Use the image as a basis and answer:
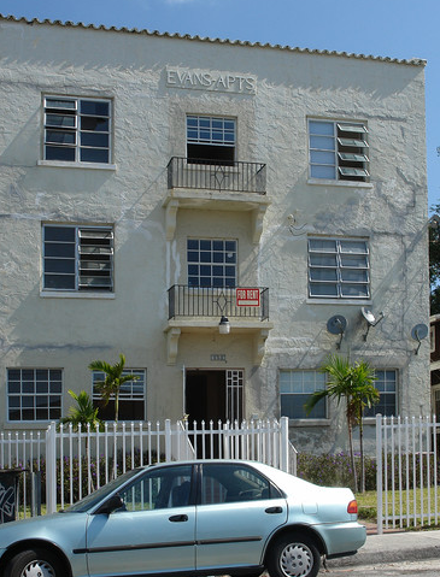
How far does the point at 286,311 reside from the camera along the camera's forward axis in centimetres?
2209

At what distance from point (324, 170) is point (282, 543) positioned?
571 inches

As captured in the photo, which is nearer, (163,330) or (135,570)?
(135,570)

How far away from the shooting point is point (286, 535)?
9886mm

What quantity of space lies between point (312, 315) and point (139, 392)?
4563 millimetres

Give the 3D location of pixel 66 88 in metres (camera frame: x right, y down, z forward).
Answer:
(-3.54, -4.63, 21.35)

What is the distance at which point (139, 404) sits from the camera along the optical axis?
21194mm

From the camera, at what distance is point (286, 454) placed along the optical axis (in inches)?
565

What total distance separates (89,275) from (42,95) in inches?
169

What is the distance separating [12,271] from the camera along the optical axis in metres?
20.6

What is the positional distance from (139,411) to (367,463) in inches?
205

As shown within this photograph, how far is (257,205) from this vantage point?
70.9 ft

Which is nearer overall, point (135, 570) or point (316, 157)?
point (135, 570)

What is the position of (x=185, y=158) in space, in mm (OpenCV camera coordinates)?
(-819, -3049, 21716)

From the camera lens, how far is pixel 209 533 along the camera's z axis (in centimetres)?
951

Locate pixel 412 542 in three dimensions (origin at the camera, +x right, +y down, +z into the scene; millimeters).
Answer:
(2643, 3485, 12870)

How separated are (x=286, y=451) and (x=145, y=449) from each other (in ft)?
21.2

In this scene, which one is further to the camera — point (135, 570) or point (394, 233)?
point (394, 233)

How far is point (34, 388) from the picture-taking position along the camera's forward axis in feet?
67.7

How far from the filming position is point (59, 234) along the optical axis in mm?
21134

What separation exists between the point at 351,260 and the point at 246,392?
426cm
